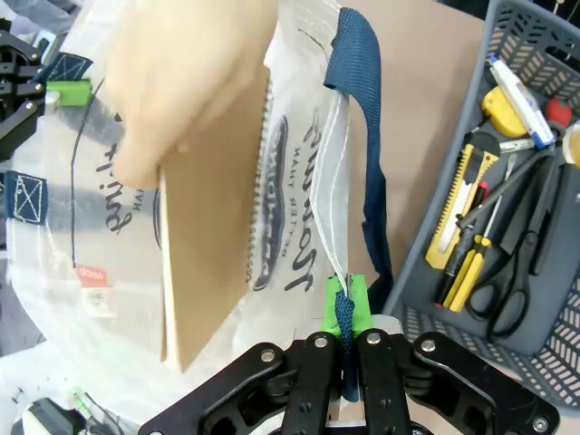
Please give distance of the surface at (334,356) from the surface at (488,304).
A: 4.8 in B: 10.4 in C: 22.8 in
B
Estimate depth: the surface at (480,143).
A: 23.3 in B: 34.9 in C: 10.3 in D: 15.5 in
C
Range to the surface at (488,304)?
A: 11.1 in B: 6.4 in C: 33.6 in D: 19.3 in
A
Which lies at the greater depth: the surface at (261,372) or the surface at (402,119)?
A: the surface at (261,372) B: the surface at (402,119)
B
From the camera, how far is the surface at (334,356)?
A: 6.8 in B: 2.3 in C: 11.7 in D: 3.9 in
D
Need depth of the surface at (455,269) from the camera.
A: 11.0 in B: 5.3 in
A
What depth would a depth sensor at the camera report for the surface at (503,299)?
A: 5.9 in B: 3.2 in C: 10.8 in
C
